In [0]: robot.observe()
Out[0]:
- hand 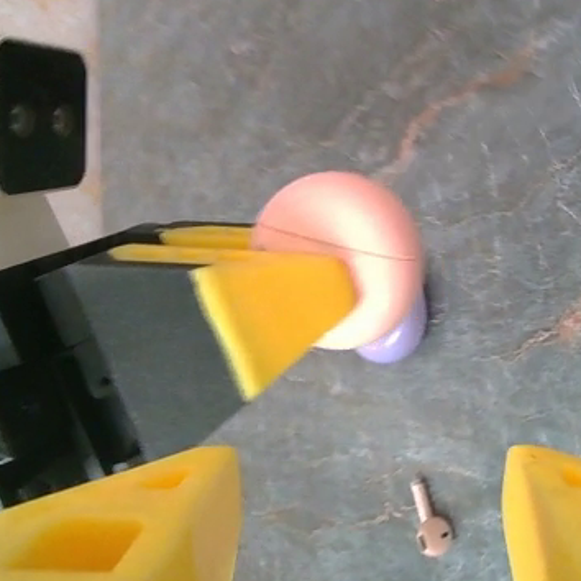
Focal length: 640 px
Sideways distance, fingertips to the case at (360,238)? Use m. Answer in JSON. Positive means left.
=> {"left_m": 0.003}
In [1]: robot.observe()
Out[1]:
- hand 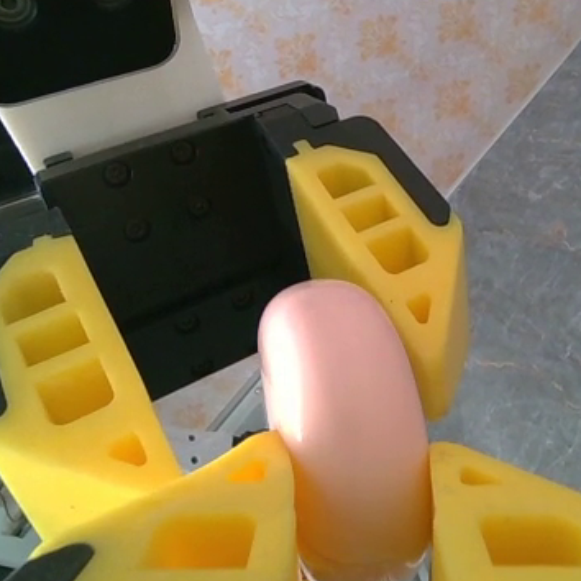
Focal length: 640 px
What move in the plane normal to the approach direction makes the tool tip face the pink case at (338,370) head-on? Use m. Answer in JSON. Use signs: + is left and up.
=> {"left_m": 0.004, "up_m": 0.018}
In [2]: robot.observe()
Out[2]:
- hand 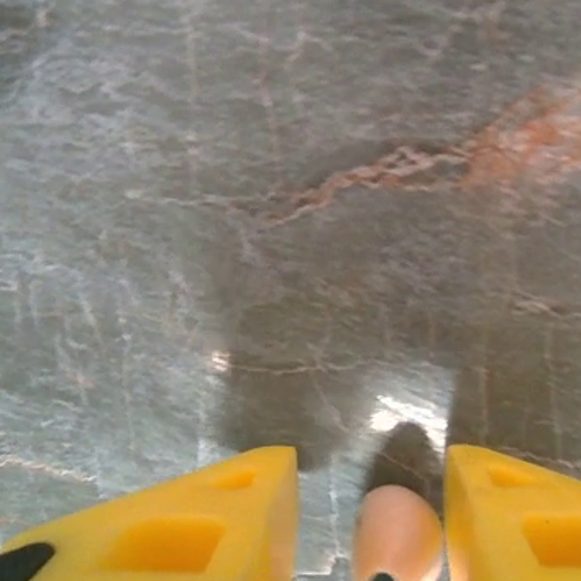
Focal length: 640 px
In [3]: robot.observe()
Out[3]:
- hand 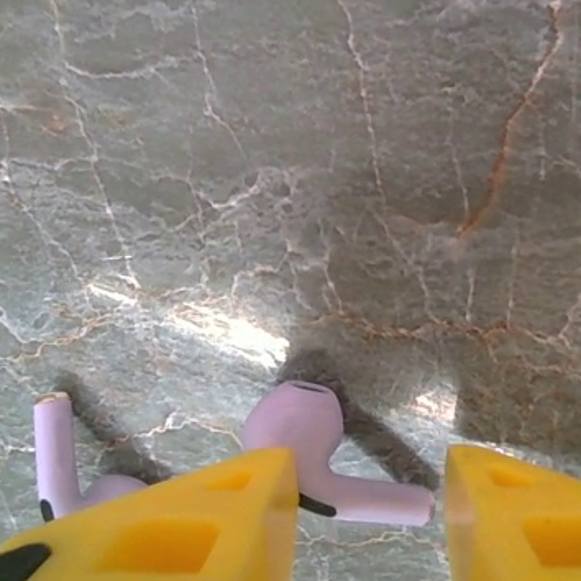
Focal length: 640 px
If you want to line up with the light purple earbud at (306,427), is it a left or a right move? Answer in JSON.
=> {"value": "left"}
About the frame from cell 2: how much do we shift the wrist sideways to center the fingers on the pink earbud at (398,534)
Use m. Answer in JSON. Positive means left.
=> {"left_m": -0.004}
